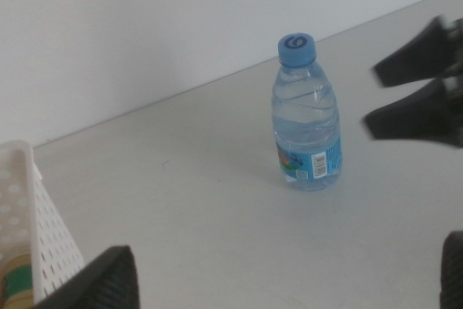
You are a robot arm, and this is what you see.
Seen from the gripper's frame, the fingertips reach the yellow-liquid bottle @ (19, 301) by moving 19.9 centimetres to the left, 17.8 centimetres down and 21.2 centimetres forward.
